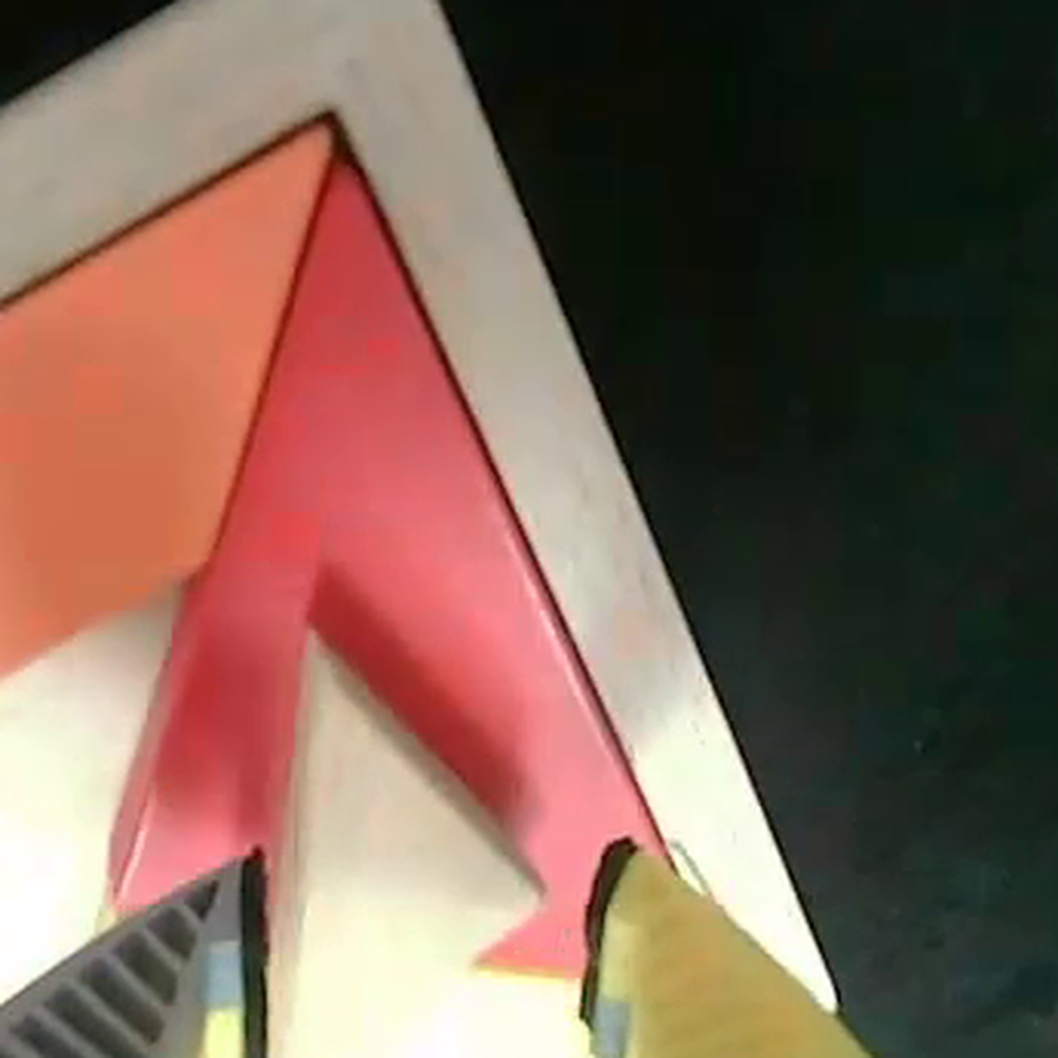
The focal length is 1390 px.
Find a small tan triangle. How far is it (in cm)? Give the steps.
Position in the image: (406, 884)
Edges: (282, 866), (540, 900)
Apparent span = √((540 − 282)² + (900 − 866)²) = 260 px
Physical span ≈ 2.7 cm
Distance = focal length × physical span ÷ apparent span = 1390 × 2.7 ÷ 260 = 14.4 cm
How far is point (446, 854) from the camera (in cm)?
13.9
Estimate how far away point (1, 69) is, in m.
0.108
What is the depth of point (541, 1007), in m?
0.156
